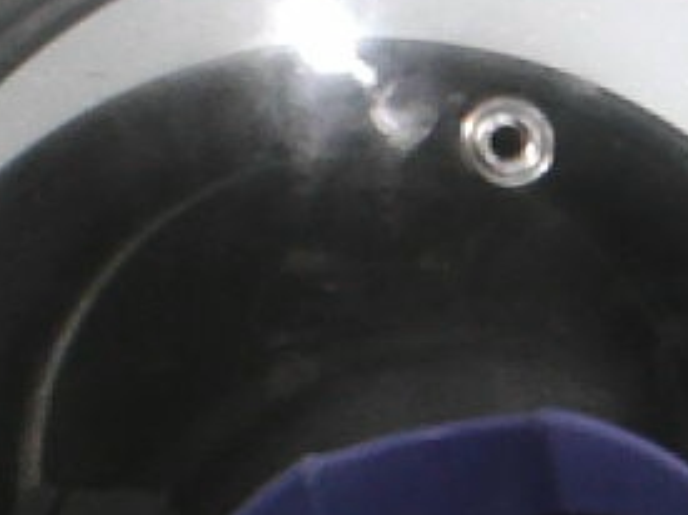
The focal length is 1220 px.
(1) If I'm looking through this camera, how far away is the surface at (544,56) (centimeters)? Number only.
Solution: 25.8
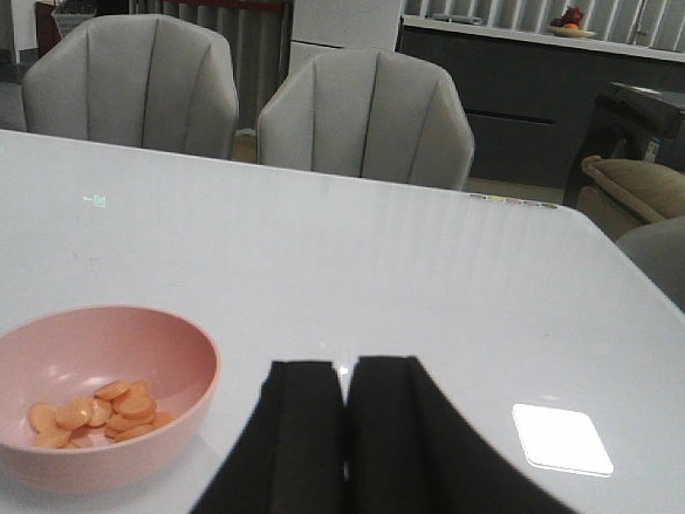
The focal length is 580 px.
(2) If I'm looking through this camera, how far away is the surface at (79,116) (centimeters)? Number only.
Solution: 130.6
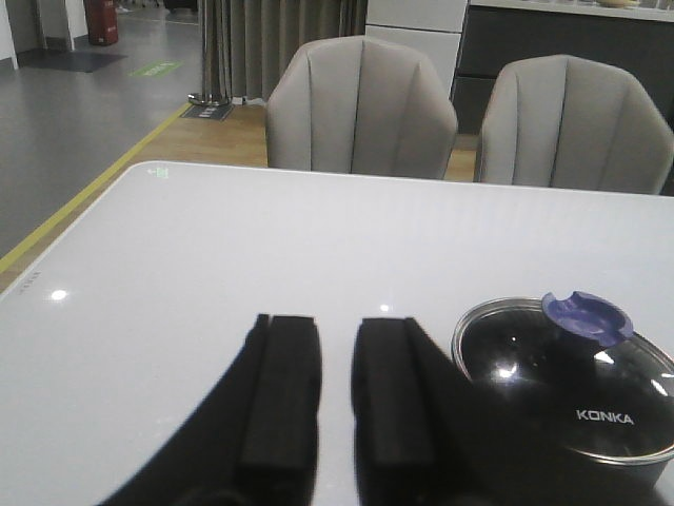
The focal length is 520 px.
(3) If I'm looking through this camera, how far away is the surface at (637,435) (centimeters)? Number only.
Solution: 33.4
